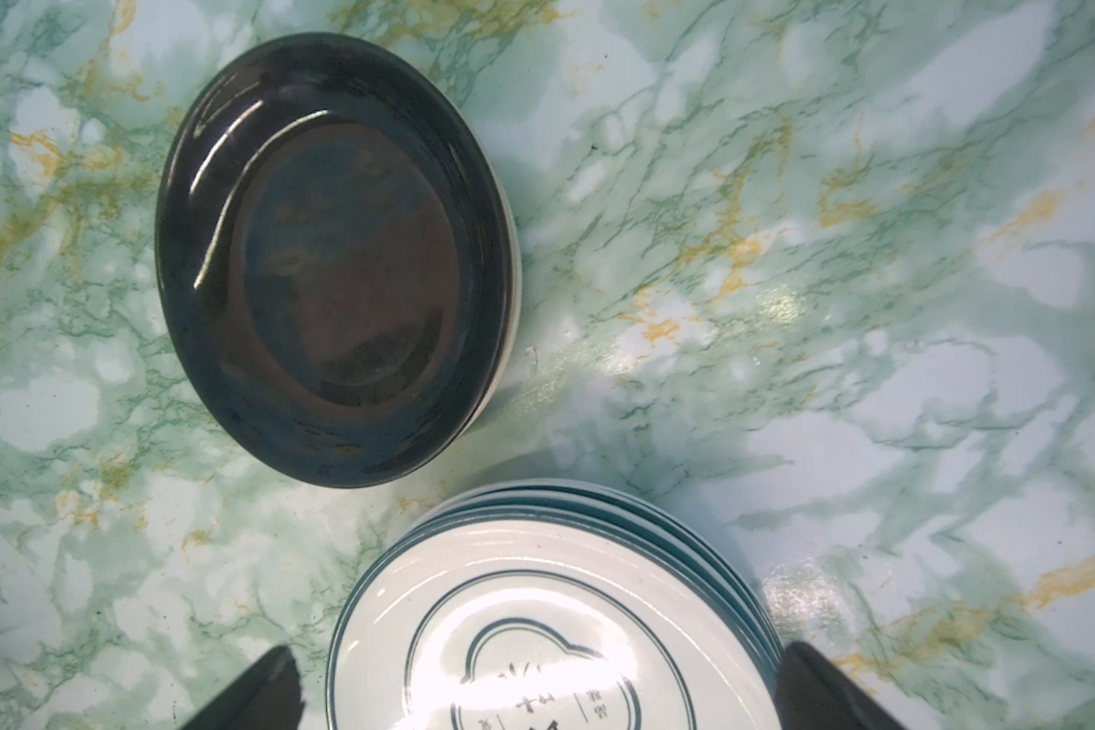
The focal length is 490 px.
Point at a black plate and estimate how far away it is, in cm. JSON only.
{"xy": [338, 267], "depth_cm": 19.1}
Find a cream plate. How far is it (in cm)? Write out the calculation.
Pixel: (548, 701)
Edge pixels: (329, 681), (762, 681)
Apparent size = 762 − 329 = 433 px
True size ≈ 16.4 cm
Depth = focal length × true size ÷ apparent size = 490 × 16.4 ÷ 433 = 18.6 cm
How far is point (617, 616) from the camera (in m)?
0.178
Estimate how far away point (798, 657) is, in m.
0.081
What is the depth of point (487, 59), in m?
0.188
